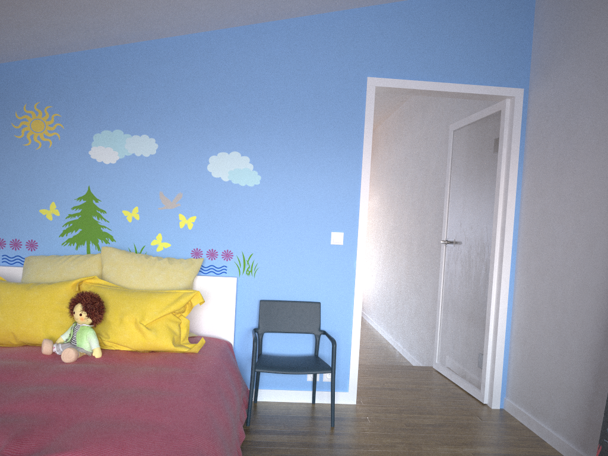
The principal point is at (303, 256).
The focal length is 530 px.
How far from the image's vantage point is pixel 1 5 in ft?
8.28

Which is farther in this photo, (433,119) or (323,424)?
(433,119)

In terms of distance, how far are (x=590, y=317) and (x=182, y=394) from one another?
203 cm

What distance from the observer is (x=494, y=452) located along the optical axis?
2808 mm

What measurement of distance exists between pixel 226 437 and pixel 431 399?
6.42 ft

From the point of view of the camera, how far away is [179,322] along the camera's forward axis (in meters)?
2.78

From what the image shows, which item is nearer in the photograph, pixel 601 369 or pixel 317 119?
pixel 601 369

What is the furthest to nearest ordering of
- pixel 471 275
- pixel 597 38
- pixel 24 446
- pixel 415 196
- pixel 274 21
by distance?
1. pixel 415 196
2. pixel 471 275
3. pixel 274 21
4. pixel 597 38
5. pixel 24 446

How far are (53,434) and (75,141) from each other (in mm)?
2165

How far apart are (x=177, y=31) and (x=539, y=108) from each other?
90.2 inches

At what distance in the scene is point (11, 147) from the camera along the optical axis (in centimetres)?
325

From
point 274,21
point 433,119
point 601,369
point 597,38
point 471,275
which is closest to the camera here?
point 601,369

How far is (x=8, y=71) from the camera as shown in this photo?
322 cm

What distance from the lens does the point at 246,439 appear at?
2.81 m

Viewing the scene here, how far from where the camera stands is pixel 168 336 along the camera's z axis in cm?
268

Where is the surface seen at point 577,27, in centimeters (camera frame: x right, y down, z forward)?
(152, -127, 291)

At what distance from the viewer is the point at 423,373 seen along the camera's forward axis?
433cm

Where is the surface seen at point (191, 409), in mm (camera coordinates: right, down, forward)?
(-426, 580, 1991)

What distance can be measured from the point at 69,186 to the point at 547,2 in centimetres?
318

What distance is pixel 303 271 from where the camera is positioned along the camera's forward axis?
3411 millimetres

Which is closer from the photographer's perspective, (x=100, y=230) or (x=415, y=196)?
(x=100, y=230)

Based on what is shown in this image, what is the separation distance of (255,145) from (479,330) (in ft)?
6.65

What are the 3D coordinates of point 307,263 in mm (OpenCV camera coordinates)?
(25, 45, 3412)
